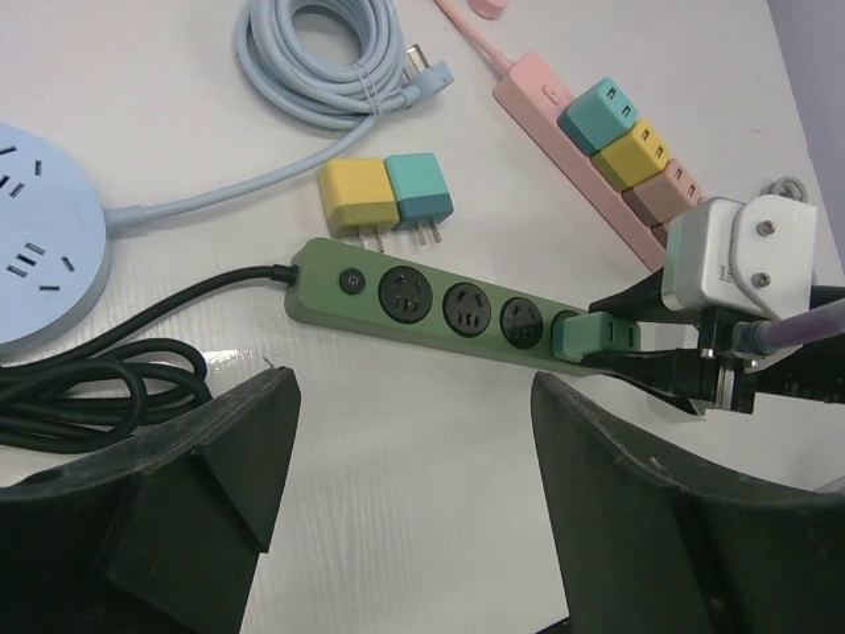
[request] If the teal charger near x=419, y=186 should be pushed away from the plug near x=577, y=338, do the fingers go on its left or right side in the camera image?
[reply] right
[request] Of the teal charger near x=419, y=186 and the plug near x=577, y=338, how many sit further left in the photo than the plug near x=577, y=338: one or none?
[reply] one
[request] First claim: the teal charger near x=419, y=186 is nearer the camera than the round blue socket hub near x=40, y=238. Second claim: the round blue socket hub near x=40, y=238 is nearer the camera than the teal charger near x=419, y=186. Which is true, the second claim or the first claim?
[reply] the second claim
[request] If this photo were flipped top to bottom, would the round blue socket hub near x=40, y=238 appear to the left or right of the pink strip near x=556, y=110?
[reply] left
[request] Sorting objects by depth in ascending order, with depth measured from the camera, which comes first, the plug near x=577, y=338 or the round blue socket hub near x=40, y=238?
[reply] the round blue socket hub
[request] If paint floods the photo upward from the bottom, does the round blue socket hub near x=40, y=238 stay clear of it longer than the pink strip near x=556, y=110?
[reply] no
